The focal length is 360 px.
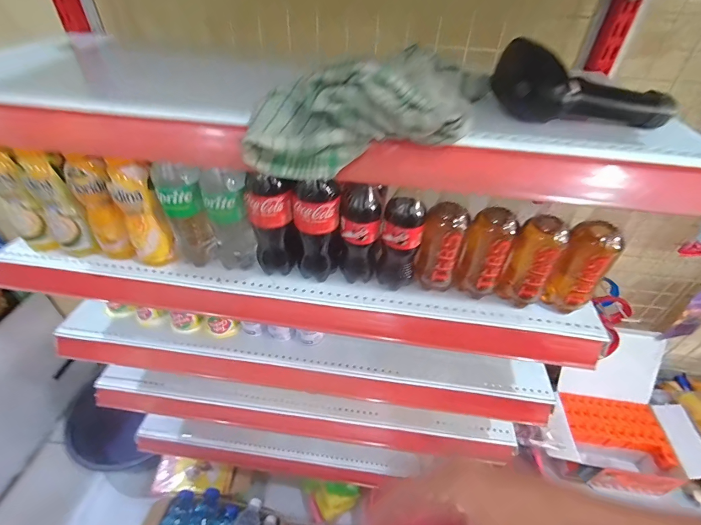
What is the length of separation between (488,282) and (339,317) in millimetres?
208

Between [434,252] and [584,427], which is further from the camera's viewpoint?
[584,427]

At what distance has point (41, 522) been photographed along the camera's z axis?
1165 millimetres

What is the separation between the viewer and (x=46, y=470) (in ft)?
4.13

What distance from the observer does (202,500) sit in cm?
95.5

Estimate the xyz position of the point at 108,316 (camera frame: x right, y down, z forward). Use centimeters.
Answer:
(-46.4, 10.3, 69.1)

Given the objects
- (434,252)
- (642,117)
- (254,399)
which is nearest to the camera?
(642,117)

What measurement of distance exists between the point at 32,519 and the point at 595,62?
1923 millimetres

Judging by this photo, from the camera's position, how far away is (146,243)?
0.51 meters

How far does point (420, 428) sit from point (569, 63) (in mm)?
722

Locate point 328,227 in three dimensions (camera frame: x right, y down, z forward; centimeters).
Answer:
(-2.8, -4.5, 46.2)

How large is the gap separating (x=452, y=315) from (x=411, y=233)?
0.13m

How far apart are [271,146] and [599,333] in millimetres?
473

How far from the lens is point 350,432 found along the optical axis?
0.76m

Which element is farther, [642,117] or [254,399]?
[254,399]

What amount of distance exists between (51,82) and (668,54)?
3.589 ft

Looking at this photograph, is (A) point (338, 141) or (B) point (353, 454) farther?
(B) point (353, 454)

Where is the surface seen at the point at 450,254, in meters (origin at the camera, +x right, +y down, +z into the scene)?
(0.129, -0.011, 0.467)

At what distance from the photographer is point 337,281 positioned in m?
0.53

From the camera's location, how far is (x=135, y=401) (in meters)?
0.76

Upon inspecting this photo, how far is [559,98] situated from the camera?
334 millimetres

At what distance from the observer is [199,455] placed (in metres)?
0.94

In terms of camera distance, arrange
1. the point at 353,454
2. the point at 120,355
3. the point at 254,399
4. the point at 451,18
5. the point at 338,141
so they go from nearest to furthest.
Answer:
the point at 338,141
the point at 451,18
the point at 120,355
the point at 254,399
the point at 353,454
